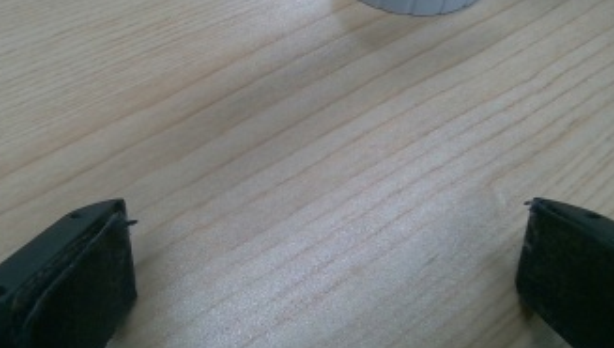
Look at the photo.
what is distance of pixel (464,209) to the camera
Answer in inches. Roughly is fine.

4in

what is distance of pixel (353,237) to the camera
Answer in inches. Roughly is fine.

4in

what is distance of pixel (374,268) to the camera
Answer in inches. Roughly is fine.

4in

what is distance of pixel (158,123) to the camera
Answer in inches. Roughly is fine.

5in

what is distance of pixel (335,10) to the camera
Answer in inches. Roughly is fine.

6in

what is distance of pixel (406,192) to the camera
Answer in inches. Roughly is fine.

4in

